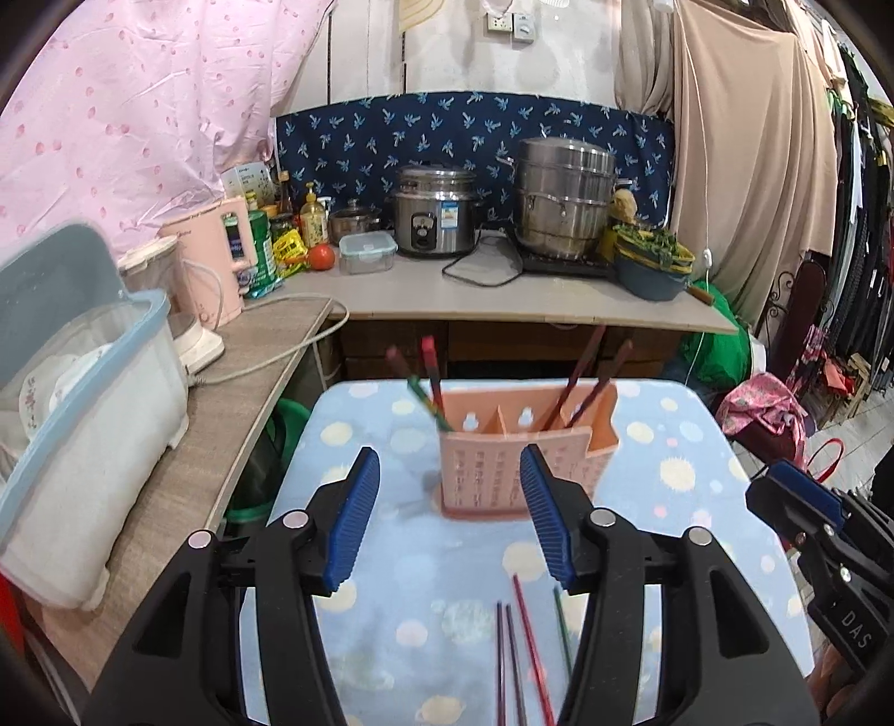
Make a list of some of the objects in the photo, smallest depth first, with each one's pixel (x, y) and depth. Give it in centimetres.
chopstick: [428, 349]; 22.4 cm
pink plastic utensil holder: [480, 459]; 30.1 cm
chopstick: [589, 353]; 31.1 cm
green plastic bucket: [252, 500]; 54.9 cm
stainless steel steamer pot: [564, 188]; 74.7 cm
clear plastic food container: [375, 251]; 83.0 cm
silver rice cooker: [436, 206]; 85.1 cm
red tomato: [321, 257]; 87.1 cm
yellow sauce bottle: [313, 225]; 95.7 cm

